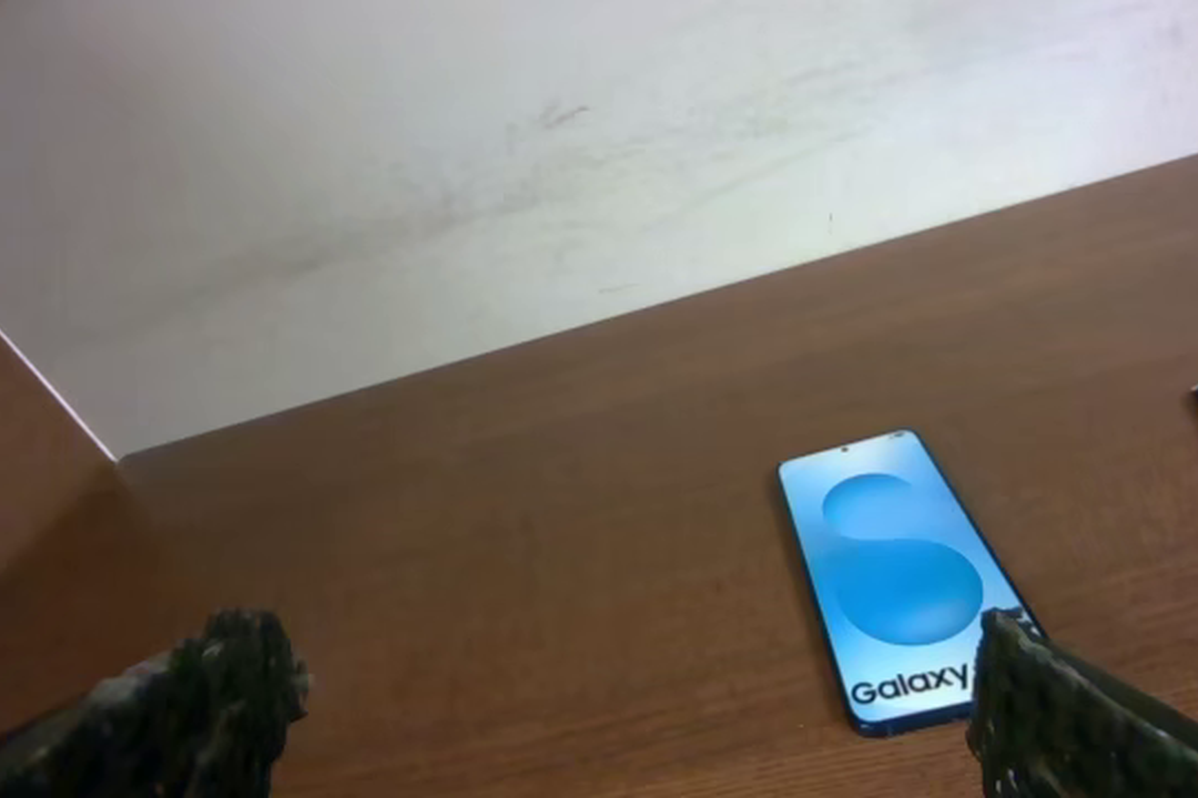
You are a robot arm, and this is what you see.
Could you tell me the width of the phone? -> 0.075 m
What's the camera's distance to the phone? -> 0.298 m
